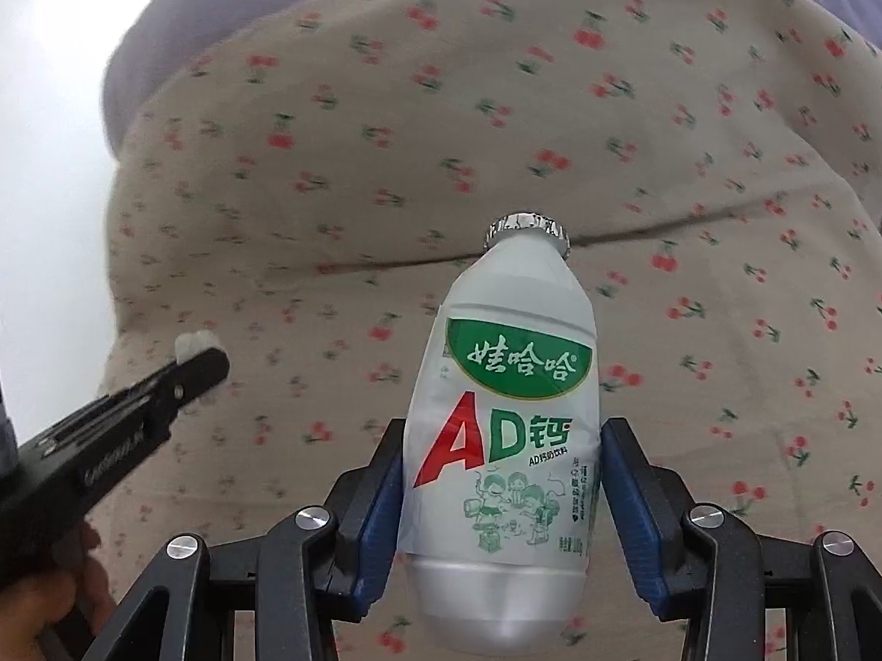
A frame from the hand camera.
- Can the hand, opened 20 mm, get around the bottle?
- no
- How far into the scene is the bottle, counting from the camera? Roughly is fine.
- That's 94 mm.
